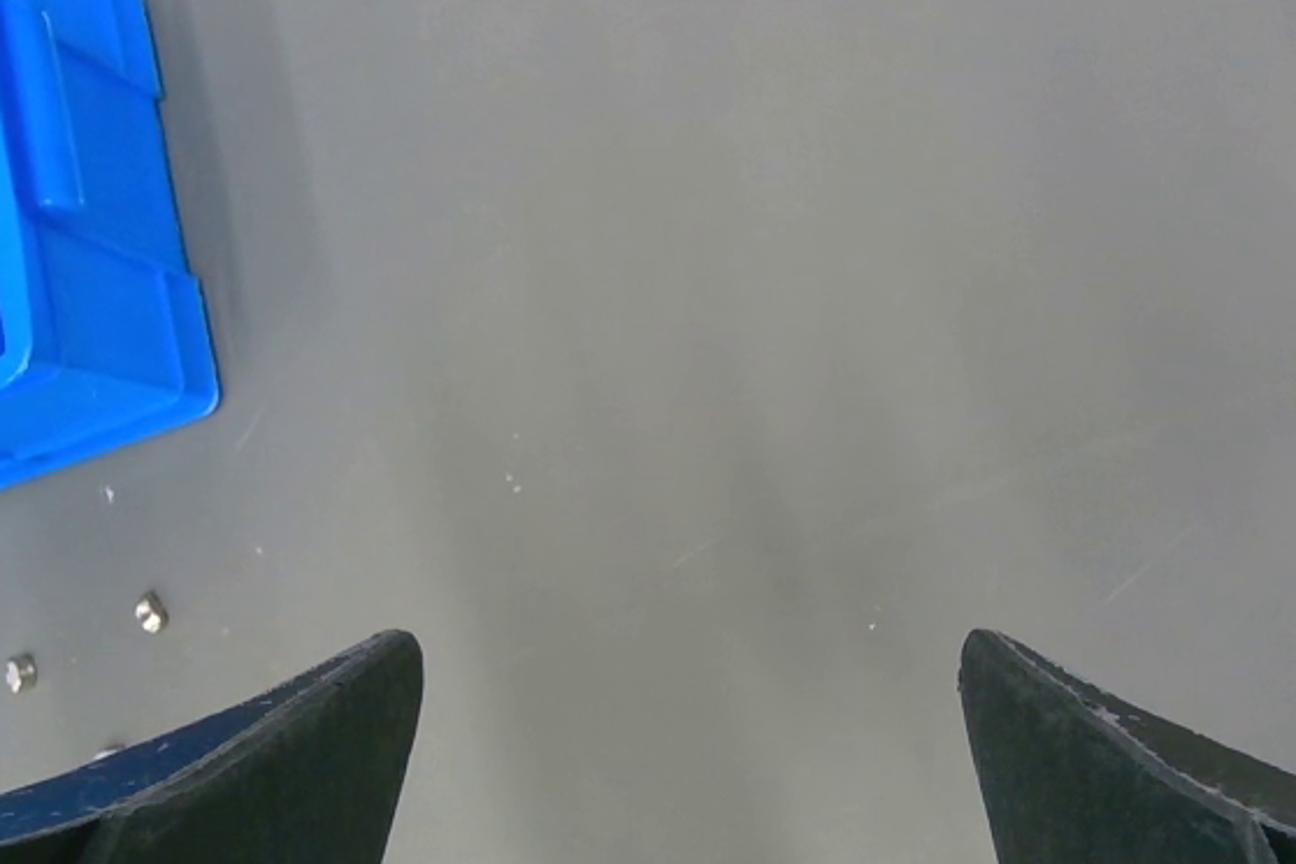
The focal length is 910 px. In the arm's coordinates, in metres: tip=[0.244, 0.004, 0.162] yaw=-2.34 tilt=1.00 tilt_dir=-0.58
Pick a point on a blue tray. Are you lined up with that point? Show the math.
Blue tray: pixel (89, 333)
Spot straight below the gripper: (818, 634)
Offset right in the image ≈ -0.233 m
Offset up in the image ≈ 0.096 m
Image right, in the arm's axes = (cos(yaw), sin(yaw)) = (cos(-2.34), sin(-2.34)) = (-0.696, -0.718)
Image up, in the arm's axes = (-sin(yaw), cos(yaw)) = (0.718, -0.696)
Move = offset right × image right + offset up × image up = -0.233 × (-0.696, -0.718) + 0.096 × (0.718, -0.696) = (0.231, 0.100) m
New position = tip + move = (0.244, 0.004) + (0.231, 0.100) = (0.475, 0.104) m
Length of the move = √(0.231² + 0.100²) = 0.252 m
Lined up (within 0.02 m)? 0.252 ≥ 0.02, so no
